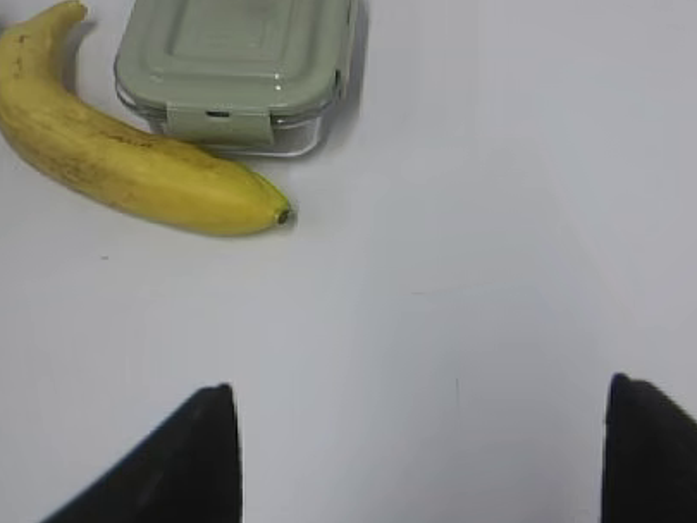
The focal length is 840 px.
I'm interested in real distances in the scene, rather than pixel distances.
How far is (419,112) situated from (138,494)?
0.384 m

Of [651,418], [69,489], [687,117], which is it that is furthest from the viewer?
[687,117]

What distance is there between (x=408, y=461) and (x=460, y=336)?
0.063m

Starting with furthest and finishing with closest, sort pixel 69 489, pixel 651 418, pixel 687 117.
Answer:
1. pixel 687 117
2. pixel 69 489
3. pixel 651 418

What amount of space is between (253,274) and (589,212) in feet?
0.549

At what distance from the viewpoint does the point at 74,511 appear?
0.088 meters

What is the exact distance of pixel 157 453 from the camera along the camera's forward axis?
0.324 ft

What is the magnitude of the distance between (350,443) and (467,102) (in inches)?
8.05

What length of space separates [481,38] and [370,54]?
65 mm

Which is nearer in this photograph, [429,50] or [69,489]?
[69,489]

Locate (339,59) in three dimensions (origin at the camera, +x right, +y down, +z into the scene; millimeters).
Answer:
(-4, -96, 402)

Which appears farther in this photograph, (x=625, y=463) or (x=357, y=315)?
(x=357, y=315)

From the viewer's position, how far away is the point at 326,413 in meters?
0.359

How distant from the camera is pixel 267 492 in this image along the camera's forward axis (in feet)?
1.121

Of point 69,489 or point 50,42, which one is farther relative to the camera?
point 50,42

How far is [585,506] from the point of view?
331 millimetres

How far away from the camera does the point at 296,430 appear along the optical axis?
0.356m

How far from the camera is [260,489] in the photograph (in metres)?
0.343

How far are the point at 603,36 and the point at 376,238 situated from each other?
195 mm

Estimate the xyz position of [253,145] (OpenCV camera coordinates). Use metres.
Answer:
(-0.044, -0.055, 0.407)

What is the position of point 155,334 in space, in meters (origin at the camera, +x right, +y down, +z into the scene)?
(-0.085, 0.032, 0.385)

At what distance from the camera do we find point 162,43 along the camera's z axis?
0.400 meters

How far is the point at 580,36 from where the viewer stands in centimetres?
48.4
